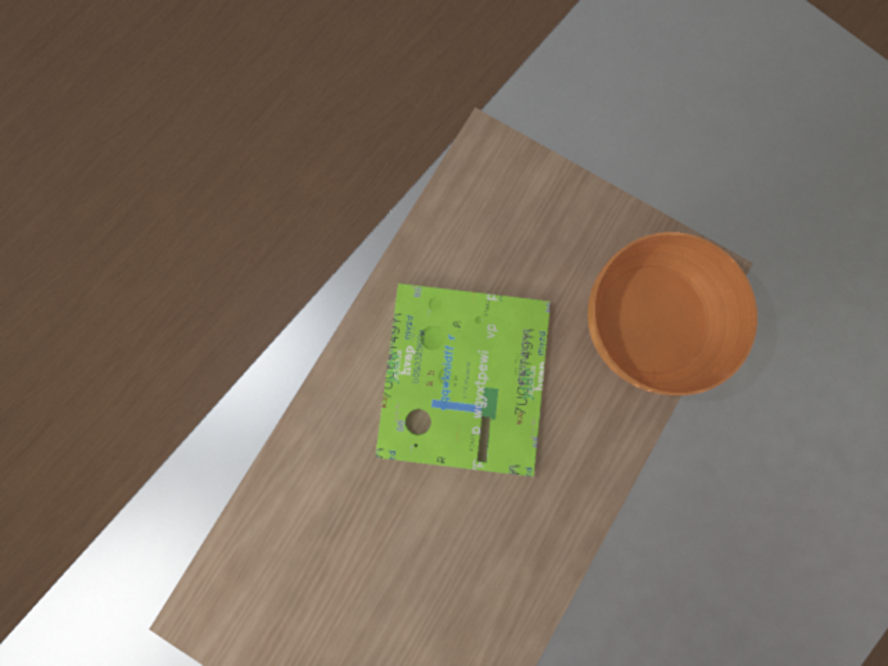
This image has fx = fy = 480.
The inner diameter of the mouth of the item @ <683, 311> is 0.165 m.
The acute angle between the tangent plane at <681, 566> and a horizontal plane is 0°.
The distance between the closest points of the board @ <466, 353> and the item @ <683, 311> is 0.043 m.
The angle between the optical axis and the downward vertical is 6°.
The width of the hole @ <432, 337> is 0.027 m.
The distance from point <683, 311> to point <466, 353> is 0.252 m.
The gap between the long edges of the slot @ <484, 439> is 0.011 m.
